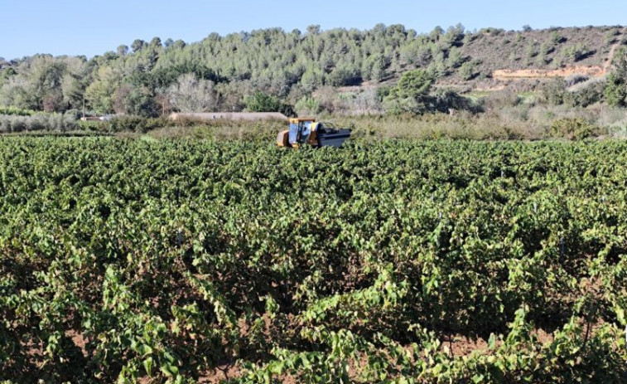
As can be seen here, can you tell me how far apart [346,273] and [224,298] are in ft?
8.28

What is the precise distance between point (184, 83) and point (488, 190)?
229 ft

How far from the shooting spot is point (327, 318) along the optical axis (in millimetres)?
7199

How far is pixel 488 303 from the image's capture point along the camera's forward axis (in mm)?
7535

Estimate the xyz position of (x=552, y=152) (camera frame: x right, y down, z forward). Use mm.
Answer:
(8879, -1480, 21266)

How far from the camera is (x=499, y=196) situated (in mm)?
13398

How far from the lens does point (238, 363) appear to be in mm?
5395

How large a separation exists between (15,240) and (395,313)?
562cm

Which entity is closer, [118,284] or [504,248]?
[118,284]

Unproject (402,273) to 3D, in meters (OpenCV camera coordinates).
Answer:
(1.26, 1.14, 8.05)

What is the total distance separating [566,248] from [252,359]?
5920mm

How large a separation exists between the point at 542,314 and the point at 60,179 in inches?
531

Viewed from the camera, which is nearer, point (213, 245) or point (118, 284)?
point (118, 284)

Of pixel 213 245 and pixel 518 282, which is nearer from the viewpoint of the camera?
pixel 518 282

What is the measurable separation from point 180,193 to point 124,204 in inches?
85.4

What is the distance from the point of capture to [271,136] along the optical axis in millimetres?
36875

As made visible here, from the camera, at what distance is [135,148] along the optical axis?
930 inches

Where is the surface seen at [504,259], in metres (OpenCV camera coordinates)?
(2.74, 0.96, 8.20)

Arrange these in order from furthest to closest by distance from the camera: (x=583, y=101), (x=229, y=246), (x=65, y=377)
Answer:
(x=583, y=101), (x=229, y=246), (x=65, y=377)

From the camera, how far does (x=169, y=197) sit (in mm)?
13555

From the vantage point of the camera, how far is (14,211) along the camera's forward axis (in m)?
10.7

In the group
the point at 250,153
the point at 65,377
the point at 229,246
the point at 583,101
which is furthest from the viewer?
the point at 583,101

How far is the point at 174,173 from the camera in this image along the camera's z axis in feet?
55.4
